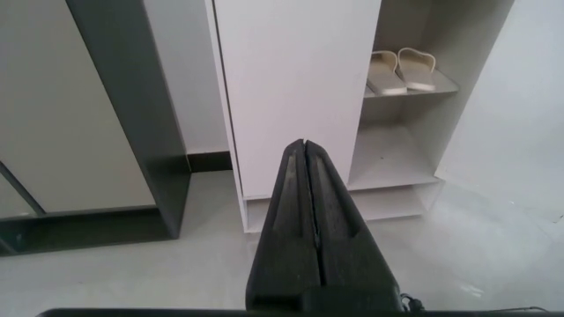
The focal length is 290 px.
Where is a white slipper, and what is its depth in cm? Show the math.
Pixel: (416, 62)
Edge pixels: (397, 69), (434, 69)
Apparent size = 434 - 397 = 37 px
True size ≈ 8.2 cm
Distance = focal length × true size / apparent size = 290 × 8.2 / 37 = 64.3 cm
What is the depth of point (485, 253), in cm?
71.9
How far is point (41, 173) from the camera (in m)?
0.56
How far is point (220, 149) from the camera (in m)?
0.89
